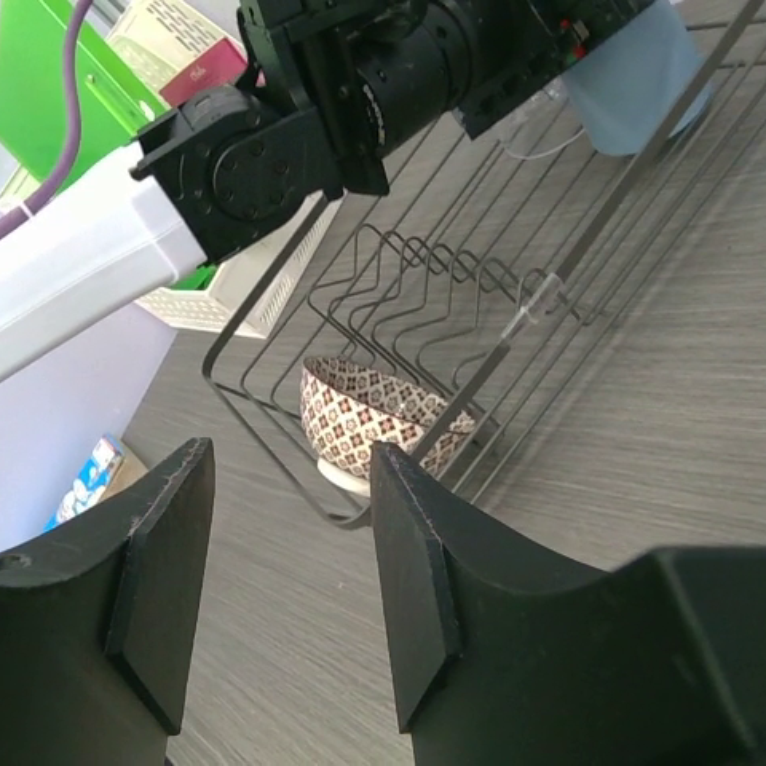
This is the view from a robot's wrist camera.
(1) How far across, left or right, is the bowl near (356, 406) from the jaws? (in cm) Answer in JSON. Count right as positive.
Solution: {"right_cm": 3.3}
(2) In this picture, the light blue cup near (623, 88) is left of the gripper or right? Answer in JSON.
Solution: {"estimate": "right"}
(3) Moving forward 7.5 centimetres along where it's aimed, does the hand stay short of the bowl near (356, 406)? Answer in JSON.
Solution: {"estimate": true}
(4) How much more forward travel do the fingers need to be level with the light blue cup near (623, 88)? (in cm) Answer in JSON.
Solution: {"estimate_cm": 30.6}
